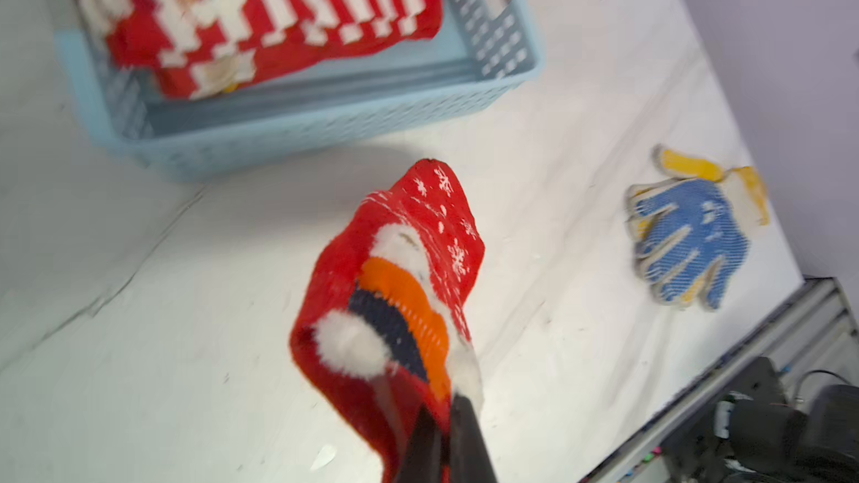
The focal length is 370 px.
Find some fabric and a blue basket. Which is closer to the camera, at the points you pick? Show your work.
Fabric: at (695, 214), depth ~ 43.1 cm
Blue basket: at (431, 67), depth ~ 35.4 cm
Compare the depths: 35.4 < 43.1
Closer: blue basket
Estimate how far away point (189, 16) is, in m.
0.225
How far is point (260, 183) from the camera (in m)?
0.279
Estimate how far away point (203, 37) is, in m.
0.232
